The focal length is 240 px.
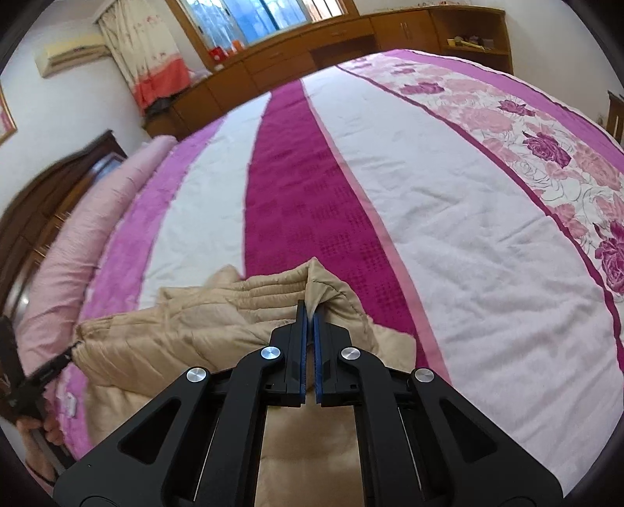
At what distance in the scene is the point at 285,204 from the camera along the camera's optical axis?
36.7 cm

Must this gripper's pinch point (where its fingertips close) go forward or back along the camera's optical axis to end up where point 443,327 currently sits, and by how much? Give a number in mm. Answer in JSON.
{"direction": "forward", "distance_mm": 42}

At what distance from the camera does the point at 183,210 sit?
0.525 meters

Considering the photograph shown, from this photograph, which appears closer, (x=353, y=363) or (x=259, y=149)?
(x=353, y=363)

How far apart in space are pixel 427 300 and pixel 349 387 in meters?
0.158

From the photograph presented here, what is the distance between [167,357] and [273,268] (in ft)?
0.547

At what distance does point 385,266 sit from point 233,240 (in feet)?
0.791

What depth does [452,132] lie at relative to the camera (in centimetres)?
30.5

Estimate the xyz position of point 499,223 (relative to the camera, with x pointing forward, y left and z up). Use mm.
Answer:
(193, -204, 28)

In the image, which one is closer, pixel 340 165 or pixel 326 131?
pixel 340 165

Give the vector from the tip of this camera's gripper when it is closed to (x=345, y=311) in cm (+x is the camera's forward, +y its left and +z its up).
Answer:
(0.4, -2.0, 0.1)

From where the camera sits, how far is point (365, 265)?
0.247m

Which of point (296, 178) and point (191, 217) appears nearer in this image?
point (296, 178)

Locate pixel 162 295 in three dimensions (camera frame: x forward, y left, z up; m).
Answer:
(0.312, 0.224, -0.070)

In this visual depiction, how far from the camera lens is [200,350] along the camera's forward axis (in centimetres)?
16.8

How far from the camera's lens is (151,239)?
1.733 ft

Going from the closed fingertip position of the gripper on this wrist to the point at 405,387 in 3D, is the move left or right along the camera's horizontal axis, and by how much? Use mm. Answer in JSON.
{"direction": "right", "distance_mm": 31}

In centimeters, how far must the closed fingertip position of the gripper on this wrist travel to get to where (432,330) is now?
11.8

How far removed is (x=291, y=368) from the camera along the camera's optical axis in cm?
7.3

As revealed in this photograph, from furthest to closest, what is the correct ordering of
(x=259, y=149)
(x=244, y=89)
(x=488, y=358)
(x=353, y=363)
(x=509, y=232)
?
(x=244, y=89), (x=259, y=149), (x=509, y=232), (x=488, y=358), (x=353, y=363)

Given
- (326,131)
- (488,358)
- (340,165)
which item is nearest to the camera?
(488,358)

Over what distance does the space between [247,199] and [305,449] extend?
39.4 cm

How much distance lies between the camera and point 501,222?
0.631ft

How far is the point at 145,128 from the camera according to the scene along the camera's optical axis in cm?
168.0

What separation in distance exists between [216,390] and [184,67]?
249.7 cm

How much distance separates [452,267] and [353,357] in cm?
17.3

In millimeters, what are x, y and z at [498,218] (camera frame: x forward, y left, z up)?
(196, -206, 34)
